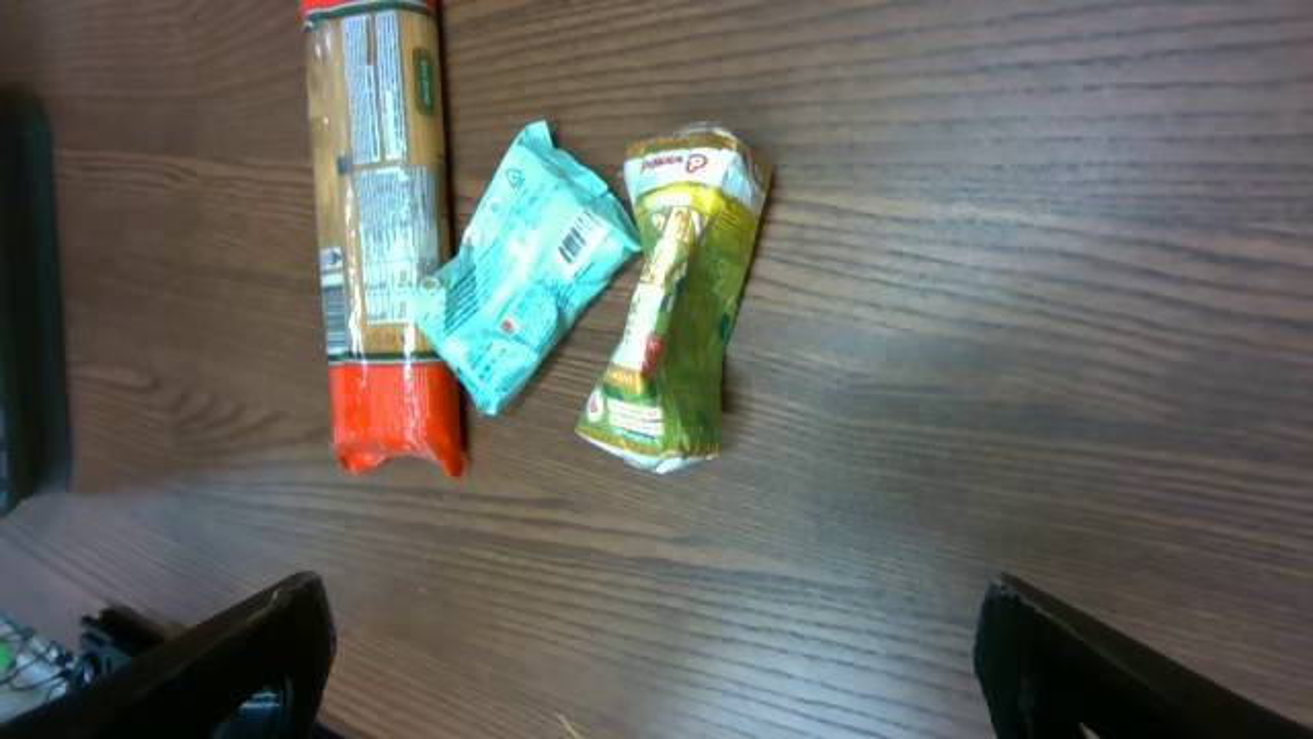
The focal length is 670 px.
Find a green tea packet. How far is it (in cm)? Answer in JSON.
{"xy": [694, 175], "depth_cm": 25.5}
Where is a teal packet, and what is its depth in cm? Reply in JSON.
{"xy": [548, 239], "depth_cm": 31.1}
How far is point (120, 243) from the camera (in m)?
0.498
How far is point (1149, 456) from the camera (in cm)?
24.1
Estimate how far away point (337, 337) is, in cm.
36.8
